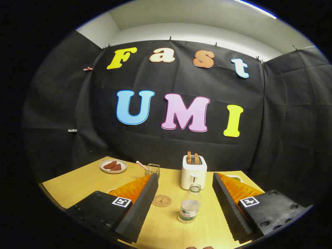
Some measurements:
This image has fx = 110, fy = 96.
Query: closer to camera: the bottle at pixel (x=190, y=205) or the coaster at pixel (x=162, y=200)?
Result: the bottle
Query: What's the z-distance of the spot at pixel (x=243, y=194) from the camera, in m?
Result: 0.067 m
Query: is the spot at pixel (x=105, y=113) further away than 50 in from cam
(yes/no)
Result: no
